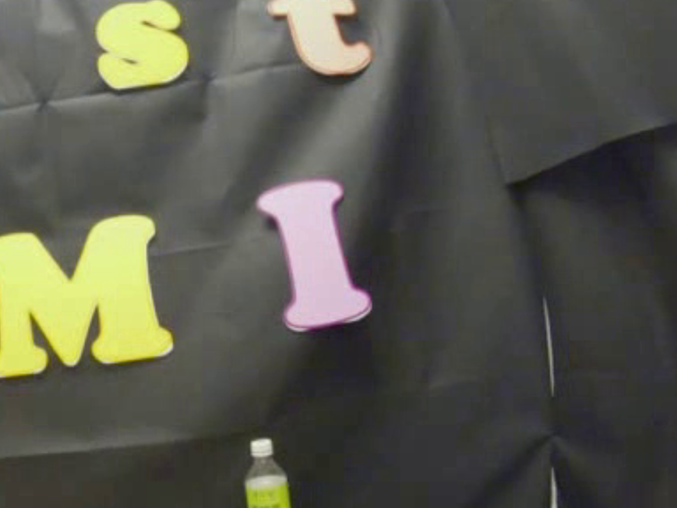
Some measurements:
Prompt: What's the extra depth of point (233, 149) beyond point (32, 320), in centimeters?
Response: 17.5

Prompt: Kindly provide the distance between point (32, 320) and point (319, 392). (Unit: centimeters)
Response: 56.6

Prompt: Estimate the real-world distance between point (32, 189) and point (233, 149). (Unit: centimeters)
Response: 41.5

